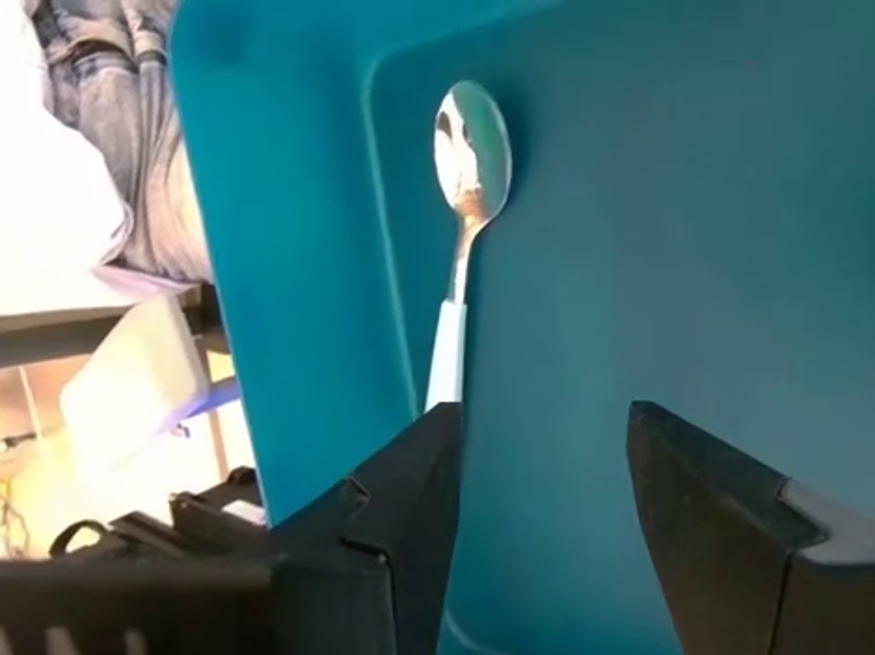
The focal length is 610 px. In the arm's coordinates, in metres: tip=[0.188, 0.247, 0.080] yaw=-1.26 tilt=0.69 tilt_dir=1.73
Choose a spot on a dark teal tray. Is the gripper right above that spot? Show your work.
Dark teal tray: pixel (747, 224)
Where the gripper would land: (717, 344)
Error right in the image ≈ 0.004 m
Error up in the image ≈ 0.033 m
Image right, in the arm's axes = (cos(yaw), sin(yaw)) = (cos(-1.26), sin(-1.26)) = (0.306, -0.952)
Image up, in the arm's axes = (-sin(yaw), cos(yaw)) = (0.952, 0.306)
Move = error right × image right + error up × image up = 0.004 × (0.306, -0.952) + 0.033 × (0.952, 0.306) = (0.033, 0.006) m
Goal = tip + move = (0.188, 0.247) + (0.033, 0.006) = (0.221, 0.253) m
Distance to move = √(0.033² + 0.006²) = 0.034 m
Lined up (within 0.02 m)? 0.034 ≥ 0.02, so no
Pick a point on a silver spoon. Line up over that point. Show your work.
Silver spoon: pixel (464, 205)
Where the gripper would land: (717, 344)
Error right in the image ≈ -0.079 m
Error up in the image ≈ 0.035 m
Image right, in the arm's axes = (cos(yaw), sin(yaw)) = (cos(-1.26), sin(-1.26)) = (0.306, -0.952)
Image up, in the arm's axes = (-sin(yaw), cos(yaw)) = (0.952, 0.306)
Move = error right × image right + error up × image up = -0.079 × (0.306, -0.952) + 0.035 × (0.952, 0.306) = (0.009, 0.086) m
Goal = tip + move = (0.188, 0.247) + (0.009, 0.086) = (0.197, 0.333) m
Distance to move = √(0.009² + 0.086²) = 0.086 m
Already lined up (within 0.02 m)? 0.086 ≥ 0.02, so no
